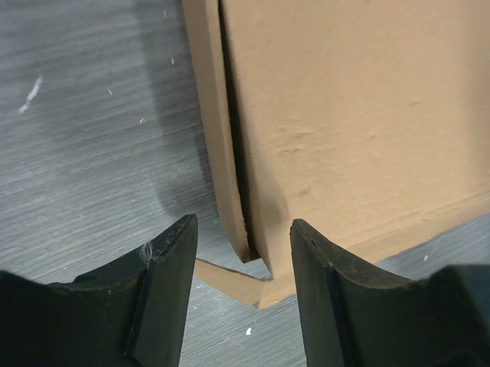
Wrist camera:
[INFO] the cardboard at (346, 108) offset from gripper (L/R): 58 mm to the right
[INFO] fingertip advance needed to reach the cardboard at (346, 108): 56 mm
